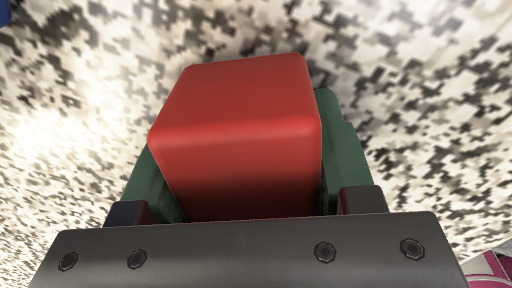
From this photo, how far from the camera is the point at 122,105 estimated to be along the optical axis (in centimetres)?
13.6

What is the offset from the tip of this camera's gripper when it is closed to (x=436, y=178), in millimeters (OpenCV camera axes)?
(94, 25, 12)

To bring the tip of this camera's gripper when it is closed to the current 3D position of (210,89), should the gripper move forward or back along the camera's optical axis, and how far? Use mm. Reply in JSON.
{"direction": "back", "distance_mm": 41}

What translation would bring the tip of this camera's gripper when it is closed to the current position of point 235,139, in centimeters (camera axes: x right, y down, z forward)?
(-0.5, 0.6, -5.7)

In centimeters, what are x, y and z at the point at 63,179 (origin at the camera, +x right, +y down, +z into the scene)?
(-12.5, 2.3, 18.0)

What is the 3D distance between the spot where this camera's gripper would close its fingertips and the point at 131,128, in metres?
0.066

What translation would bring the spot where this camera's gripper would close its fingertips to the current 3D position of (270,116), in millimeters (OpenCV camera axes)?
(5, 0, -58)

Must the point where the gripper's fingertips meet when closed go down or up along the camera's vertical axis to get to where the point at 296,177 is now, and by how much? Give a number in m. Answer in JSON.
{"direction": "down", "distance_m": 0.017}

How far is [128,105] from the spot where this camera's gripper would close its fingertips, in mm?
63

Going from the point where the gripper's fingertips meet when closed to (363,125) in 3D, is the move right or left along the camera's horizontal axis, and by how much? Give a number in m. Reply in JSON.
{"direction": "right", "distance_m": 0.050}

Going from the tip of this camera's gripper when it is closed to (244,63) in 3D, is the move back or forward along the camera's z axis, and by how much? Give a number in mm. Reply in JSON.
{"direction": "back", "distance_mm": 29}

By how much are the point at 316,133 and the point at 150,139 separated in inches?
1.78

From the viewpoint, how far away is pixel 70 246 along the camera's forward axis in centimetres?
7.0

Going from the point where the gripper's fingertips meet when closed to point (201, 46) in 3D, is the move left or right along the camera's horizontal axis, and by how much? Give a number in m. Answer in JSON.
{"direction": "left", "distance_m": 0.021}

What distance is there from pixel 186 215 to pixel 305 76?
2.45 inches

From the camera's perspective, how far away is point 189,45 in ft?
0.369

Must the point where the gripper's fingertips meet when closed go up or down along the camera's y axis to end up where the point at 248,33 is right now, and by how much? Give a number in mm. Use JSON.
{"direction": "up", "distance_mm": 35}

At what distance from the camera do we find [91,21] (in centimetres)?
11.0

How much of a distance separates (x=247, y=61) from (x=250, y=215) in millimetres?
56

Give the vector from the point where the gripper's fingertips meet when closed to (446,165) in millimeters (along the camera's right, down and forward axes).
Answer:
(95, 18, 6)
